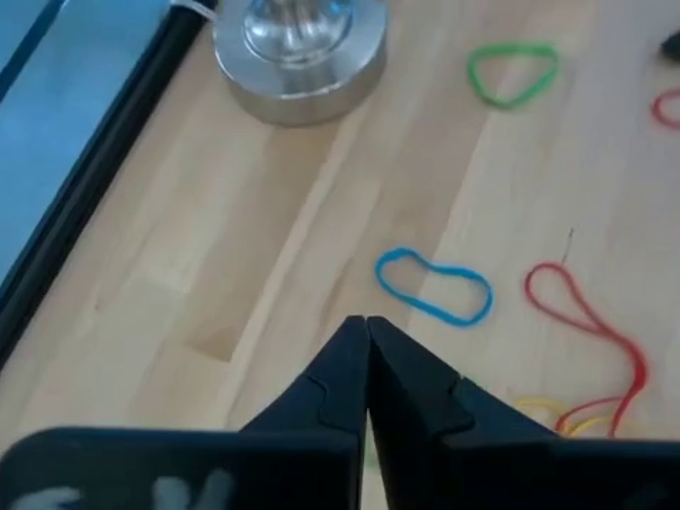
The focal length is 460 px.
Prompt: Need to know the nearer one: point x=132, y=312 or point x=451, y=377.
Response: point x=451, y=377

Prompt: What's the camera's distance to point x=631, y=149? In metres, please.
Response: 0.311

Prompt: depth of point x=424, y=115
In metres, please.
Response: 0.331

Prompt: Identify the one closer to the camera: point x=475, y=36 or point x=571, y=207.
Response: point x=571, y=207

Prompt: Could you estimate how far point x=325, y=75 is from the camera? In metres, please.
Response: 0.309

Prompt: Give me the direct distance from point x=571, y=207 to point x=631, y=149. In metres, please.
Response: 0.058

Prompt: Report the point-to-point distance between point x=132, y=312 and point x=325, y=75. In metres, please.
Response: 0.205

